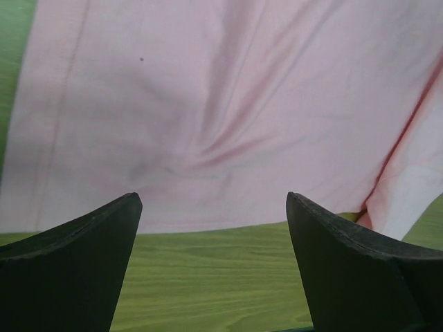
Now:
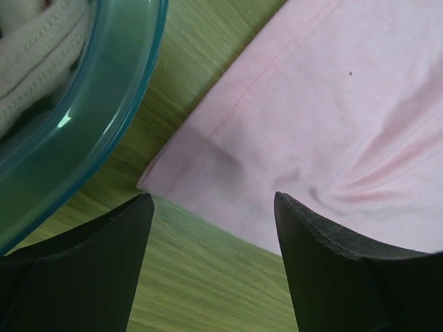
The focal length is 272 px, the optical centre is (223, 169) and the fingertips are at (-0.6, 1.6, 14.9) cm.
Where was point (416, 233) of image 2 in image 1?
[306, 162]
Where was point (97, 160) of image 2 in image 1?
out of view
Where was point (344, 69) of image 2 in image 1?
[133, 58]
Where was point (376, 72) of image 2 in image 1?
[169, 46]
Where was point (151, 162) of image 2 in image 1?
out of view
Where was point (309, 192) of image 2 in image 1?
[168, 171]
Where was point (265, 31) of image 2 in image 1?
[26, 62]
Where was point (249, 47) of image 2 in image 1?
[20, 82]
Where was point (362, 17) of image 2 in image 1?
[122, 8]
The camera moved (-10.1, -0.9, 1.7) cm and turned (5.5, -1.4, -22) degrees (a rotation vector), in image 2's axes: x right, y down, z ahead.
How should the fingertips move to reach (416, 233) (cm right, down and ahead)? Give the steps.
In image 1: (306, 162)
Lens distortion: small
Corrected for the turn = (306, 162) rotated by (-5.5, 1.4, 22) degrees = (305, 221)
Disparity in x = 305 − 416 = -111 px
Pixels from centre = 305 − 223 = 82 px
Depth = (focal length × move right − pixels from centre × move ahead) ÷ disparity = (272 × (-10.1) − 82 × 1.7) ÷ (-111) = (-2747.2 − 139.4) ÷ (-111) = -2886.6 ÷ (-111) = 26.0 cm
Right of the camera ≈ 18.7 cm
Down from the camera ≈ 6.2 cm
From the fingertips = (right, down, depth) − fingertips = (18.7, 6.2, 26.0) − (-0.6, 1.6, 14.9) = (19.3, 4.6, 11.1) cm
If I closed now, would that point be between the fingertips? no
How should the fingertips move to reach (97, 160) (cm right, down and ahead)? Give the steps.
In image 1: out of view, so can't triangulate
Depth ≈ 13.1 cm
Right of the camera = (x − centre x) × depth ÷ focal length = (97 − 223) × 13.1 ÷ 272 = -6.1 cm
Down from the camera = (y − centre y) × depth ÷ focal length = (160 − 169) × 13.1 ÷ 272 = -0.4 cm
From the fingertips = (right, down, depth) − fingertips = (-6.1, -0.4, 13.1) − (-0.6, 1.6, 14.9) = (-5.5, -2.0, -1.8) cm
If I closed now, would that point be between the fingertips? no
